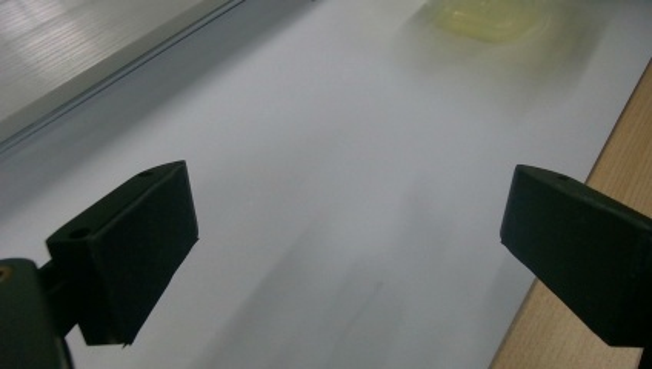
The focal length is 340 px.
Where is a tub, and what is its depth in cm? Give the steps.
Position in the image: (492, 16)
Opposite edges: (435, 21), (535, 21)
Apparent size = 535 - 435 = 100 px
Actual size ≈ 6.5 cm
Distance from the camera = focal length * actual size / apparent size = 340 * 6.5 / 100 = 22.1 cm
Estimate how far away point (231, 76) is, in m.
0.199
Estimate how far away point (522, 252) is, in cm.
8.8
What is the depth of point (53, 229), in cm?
14.8
